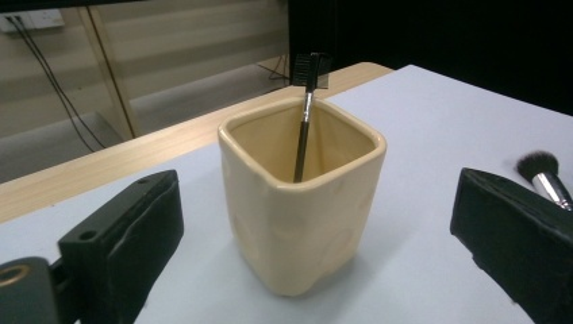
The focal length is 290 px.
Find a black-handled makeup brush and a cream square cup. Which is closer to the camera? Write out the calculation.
Black-handled makeup brush: pixel (538, 165), depth ~ 30.0 cm
Cream square cup: pixel (297, 220), depth ~ 14.8 cm
Comparison: 14.8 < 30.0
Closer: cream square cup
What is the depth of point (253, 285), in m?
0.212
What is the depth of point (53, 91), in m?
1.074
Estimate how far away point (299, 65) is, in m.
0.206
